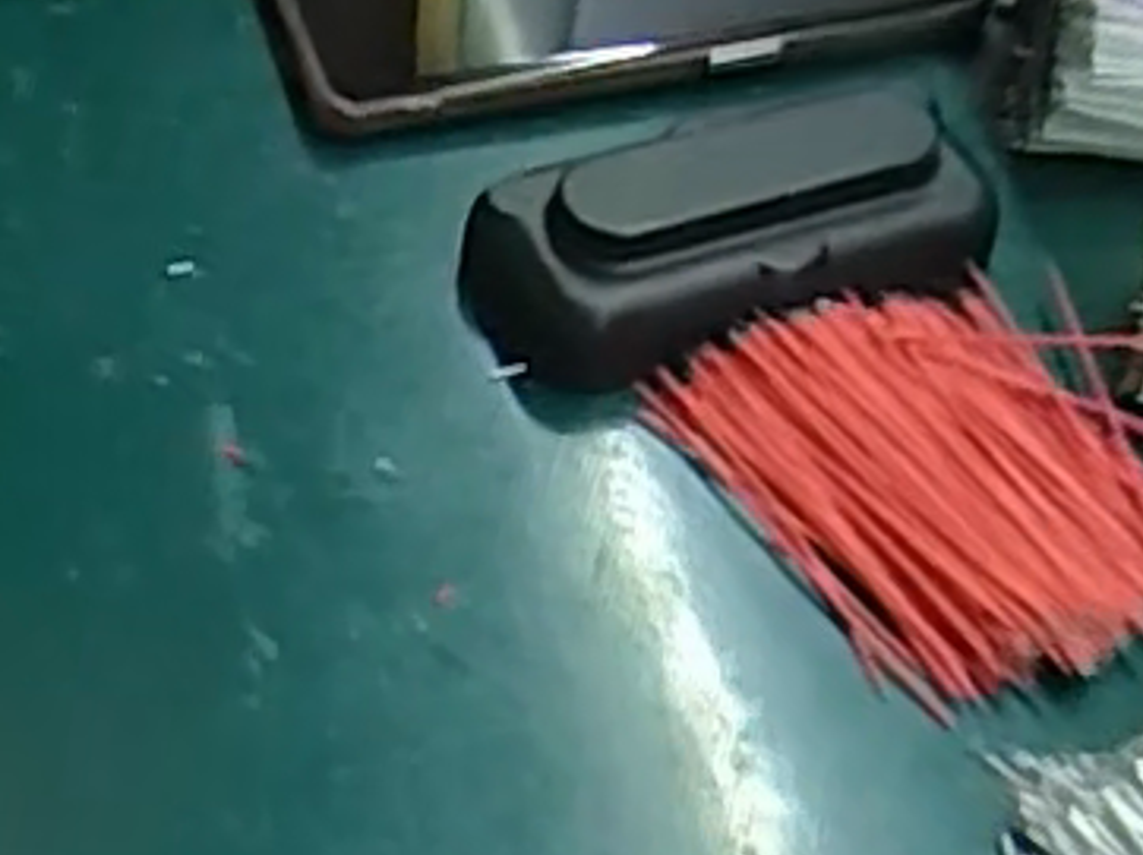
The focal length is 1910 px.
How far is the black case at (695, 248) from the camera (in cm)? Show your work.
Endpoints: (463, 316), (970, 161)
Real span ≈ 10.9 cm
Span in the image = √((970 - 463)² + (316 - 161)²) = 530 px
Depth = focal length · real span / span in the image = 1910 · 10.9 / 530 = 39.3 cm
